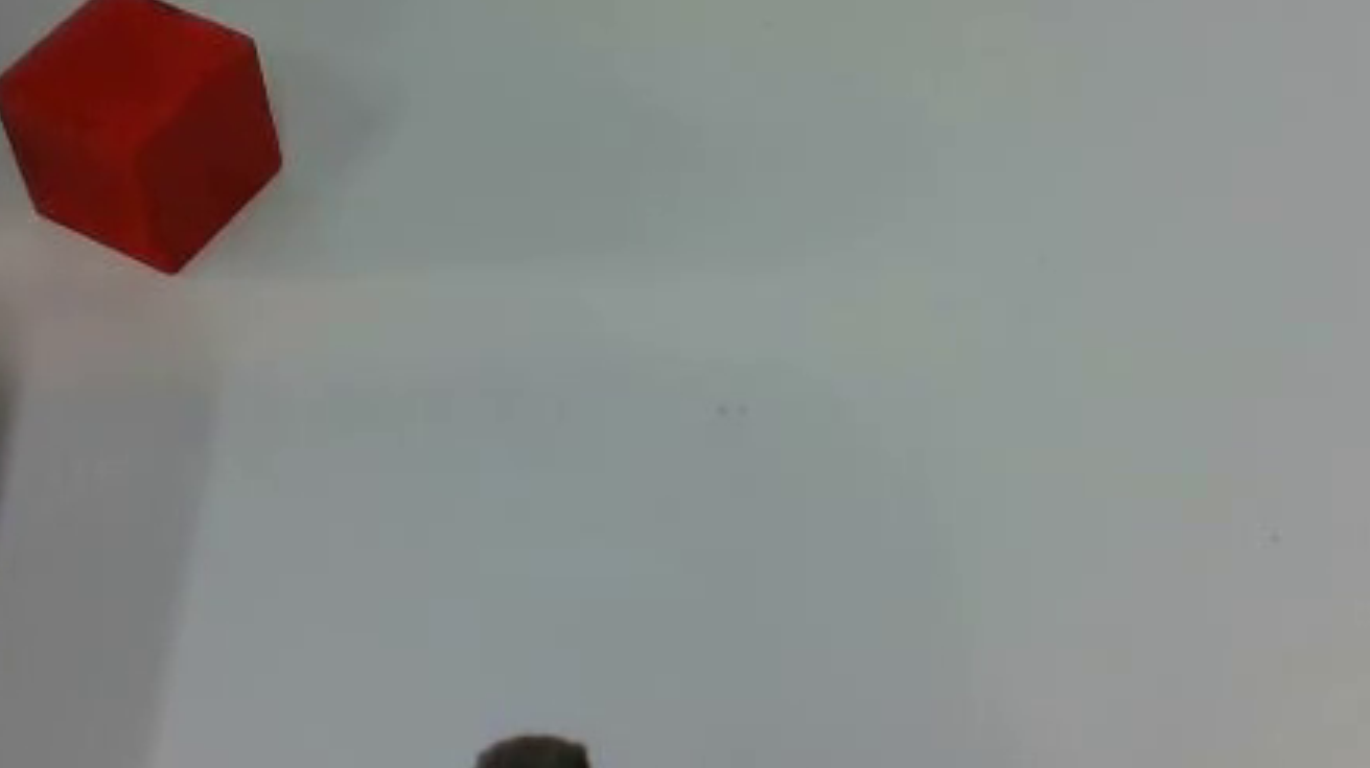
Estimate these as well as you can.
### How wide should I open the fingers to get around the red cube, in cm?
around 8 centimetres

